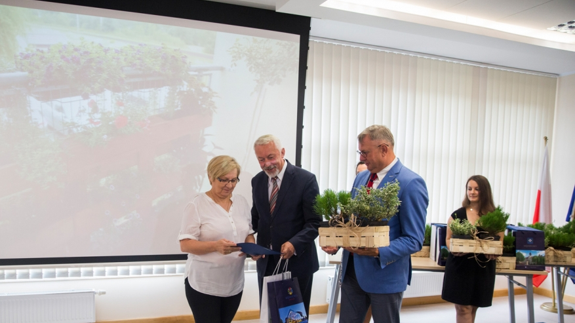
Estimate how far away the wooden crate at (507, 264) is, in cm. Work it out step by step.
Endpoints: (495, 263), (515, 263)
Real size ≈ 17.2 cm
Size in pixels = 515 - 495 = 20 px
Focal length ≈ 440 px
Distance from the camera = focal length · real size / size in pixels = 440 · 17.2 / 20 = 378.4 cm
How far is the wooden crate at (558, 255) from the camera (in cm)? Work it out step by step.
Endpoints: (545, 255), (574, 255)
Real size ≈ 26.3 cm
Size in pixels = 574 - 545 = 29 px
Distance from the camera = focal length · real size / size in pixels = 440 · 26.3 / 29 = 399.0 cm
